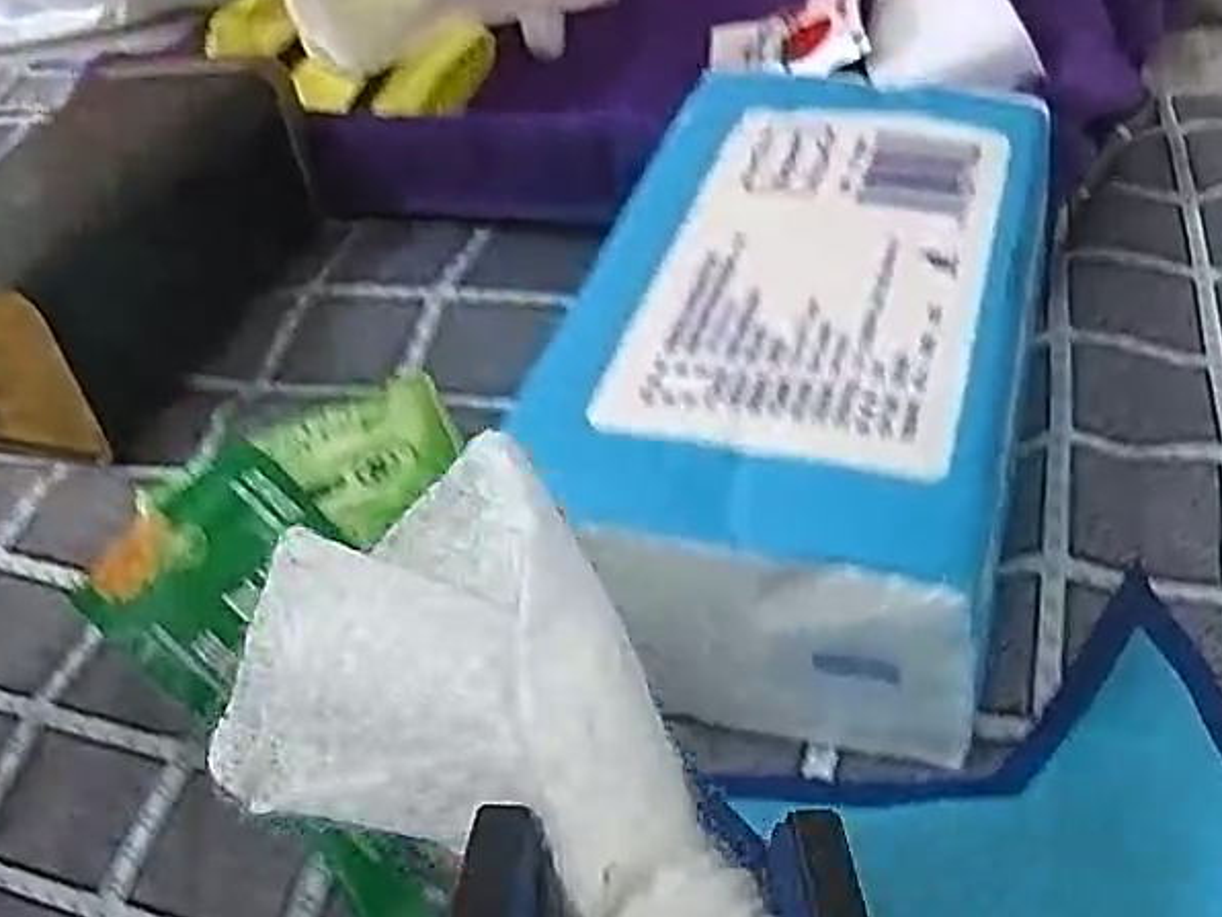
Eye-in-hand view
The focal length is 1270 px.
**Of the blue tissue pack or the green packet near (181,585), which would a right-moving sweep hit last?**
the blue tissue pack

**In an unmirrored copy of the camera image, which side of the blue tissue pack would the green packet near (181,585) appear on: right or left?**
left

